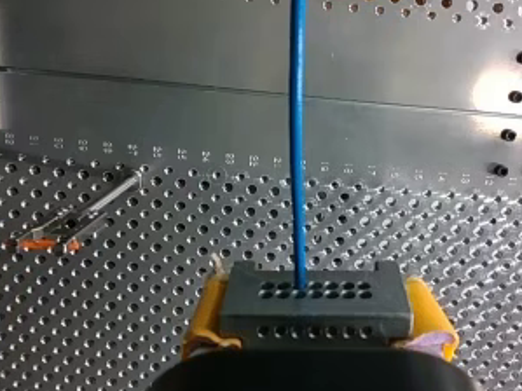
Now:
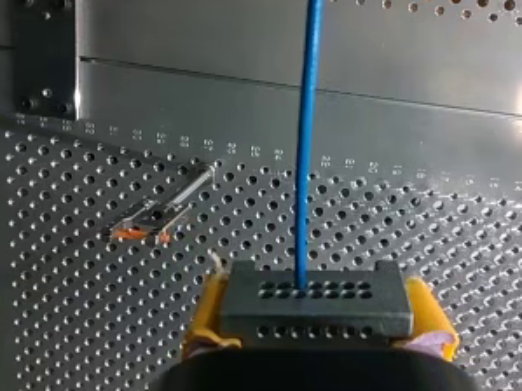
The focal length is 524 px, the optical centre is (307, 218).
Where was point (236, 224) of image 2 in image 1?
[168, 228]
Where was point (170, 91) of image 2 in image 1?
[89, 97]
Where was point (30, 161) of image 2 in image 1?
out of view
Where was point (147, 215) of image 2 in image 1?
[61, 224]
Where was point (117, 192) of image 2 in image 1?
[42, 203]
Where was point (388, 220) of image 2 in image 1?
[319, 216]
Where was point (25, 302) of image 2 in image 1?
out of view
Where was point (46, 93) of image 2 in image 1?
out of view
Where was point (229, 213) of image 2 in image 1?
[160, 218]
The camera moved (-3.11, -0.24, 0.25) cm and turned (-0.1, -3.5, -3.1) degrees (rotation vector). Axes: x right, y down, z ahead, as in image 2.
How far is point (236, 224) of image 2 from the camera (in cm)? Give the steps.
Same point in image 1: (168, 228)
Lens distortion: small
Corrected for the turn = (168, 228) rotated by (0.1, 3.5, 3.1) degrees = (201, 220)
Shift in x = 201 - 236 = -35 px
Pixels from centre = 201 - 307 = -106 px
Depth = (focal length × move right - pixels from centre × move ahead) / shift = (524 × (-3.11) - (-106) × 0.25) / (-35) = (-1629.64 - (-26.5)) / (-35) = -1603.14 / (-35) = 45.8 cm
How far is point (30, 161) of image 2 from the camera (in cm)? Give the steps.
Same point in image 1: out of view, so can't triangulate
Estimated depth ≈ 45.5 cm
